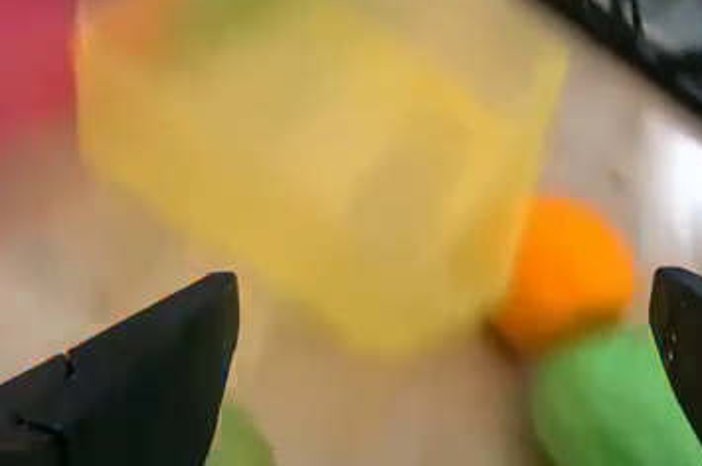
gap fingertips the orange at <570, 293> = 18.3 cm
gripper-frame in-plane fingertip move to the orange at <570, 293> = right: 7.0 cm, down: 8.4 cm
